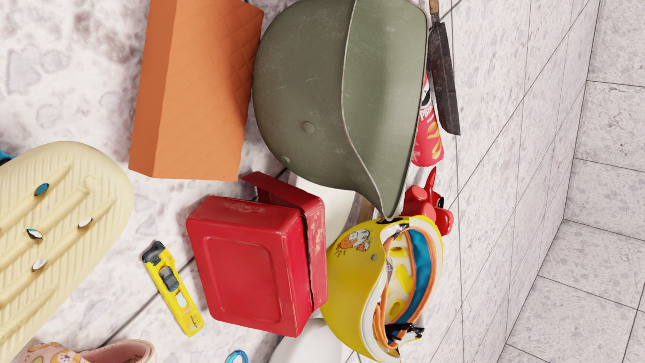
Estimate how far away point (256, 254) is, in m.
0.47
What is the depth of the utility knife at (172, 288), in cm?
52.4
